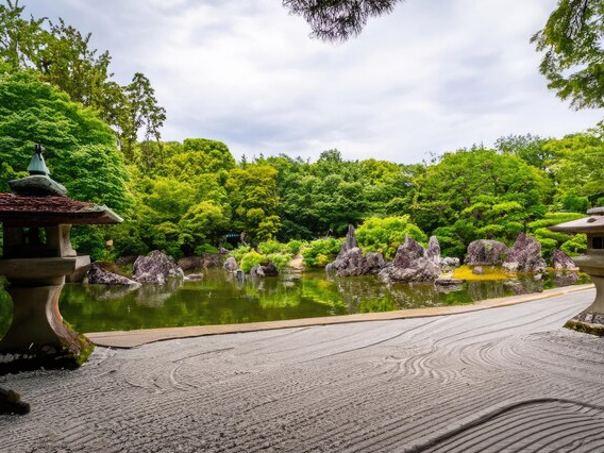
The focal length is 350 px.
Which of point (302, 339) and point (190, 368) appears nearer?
point (190, 368)

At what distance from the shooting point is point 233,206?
26.7 metres

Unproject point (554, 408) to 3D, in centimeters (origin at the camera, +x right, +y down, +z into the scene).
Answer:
(182, 131, 247)

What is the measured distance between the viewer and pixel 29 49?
48.0 ft

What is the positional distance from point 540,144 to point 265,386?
34.9 meters

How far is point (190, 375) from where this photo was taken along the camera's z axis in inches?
138

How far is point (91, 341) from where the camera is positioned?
4754 mm

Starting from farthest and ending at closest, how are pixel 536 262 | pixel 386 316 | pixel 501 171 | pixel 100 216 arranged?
1. pixel 501 171
2. pixel 536 262
3. pixel 386 316
4. pixel 100 216

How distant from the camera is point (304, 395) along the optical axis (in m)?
2.92

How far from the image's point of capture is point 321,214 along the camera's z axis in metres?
26.4

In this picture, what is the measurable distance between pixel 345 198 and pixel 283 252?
6352mm

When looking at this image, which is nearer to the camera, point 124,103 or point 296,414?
point 296,414

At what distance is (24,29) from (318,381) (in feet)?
59.9

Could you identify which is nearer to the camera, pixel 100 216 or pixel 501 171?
pixel 100 216

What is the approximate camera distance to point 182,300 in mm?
11240

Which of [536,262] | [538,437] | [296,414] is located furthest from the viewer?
[536,262]

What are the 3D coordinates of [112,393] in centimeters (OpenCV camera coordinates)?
(-165, 146, 310)

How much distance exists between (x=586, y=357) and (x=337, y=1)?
14.8ft

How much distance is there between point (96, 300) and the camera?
35.6ft

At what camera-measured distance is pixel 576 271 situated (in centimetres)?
1551

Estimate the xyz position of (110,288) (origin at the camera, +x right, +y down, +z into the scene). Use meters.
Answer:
(-7.24, 2.35, 13.46)

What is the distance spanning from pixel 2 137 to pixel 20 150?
19.2 inches

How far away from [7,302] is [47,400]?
9.69m
